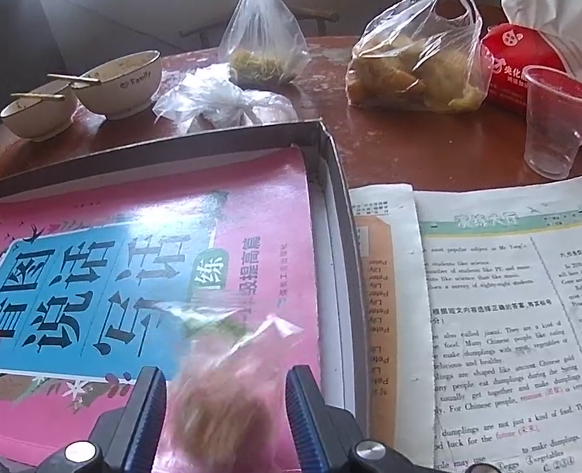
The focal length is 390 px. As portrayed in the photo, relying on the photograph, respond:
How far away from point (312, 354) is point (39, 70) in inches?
51.00

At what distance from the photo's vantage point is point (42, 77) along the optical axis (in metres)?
1.009

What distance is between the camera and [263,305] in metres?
0.181

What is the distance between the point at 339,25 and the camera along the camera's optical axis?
3.671ft

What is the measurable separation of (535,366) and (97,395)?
0.678ft

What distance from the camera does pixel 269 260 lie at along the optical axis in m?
0.202

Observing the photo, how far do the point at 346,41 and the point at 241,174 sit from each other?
43.9cm

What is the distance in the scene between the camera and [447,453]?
0.131m

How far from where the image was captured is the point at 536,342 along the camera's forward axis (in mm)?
163

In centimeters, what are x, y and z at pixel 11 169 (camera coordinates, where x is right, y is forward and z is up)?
(-33.6, 38.5, 9.3)

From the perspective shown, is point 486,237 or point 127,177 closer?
point 486,237

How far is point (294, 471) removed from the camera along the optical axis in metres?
0.117

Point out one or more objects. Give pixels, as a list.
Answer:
- plastic cup [555, 118]

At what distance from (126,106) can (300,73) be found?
202 mm

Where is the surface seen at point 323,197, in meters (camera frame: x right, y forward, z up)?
(0.019, 0.224, 0.022)

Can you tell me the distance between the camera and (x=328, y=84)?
0.422 metres

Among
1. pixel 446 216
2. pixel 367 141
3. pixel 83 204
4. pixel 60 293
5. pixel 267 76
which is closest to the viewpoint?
pixel 60 293

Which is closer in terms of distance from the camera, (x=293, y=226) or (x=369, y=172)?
(x=293, y=226)
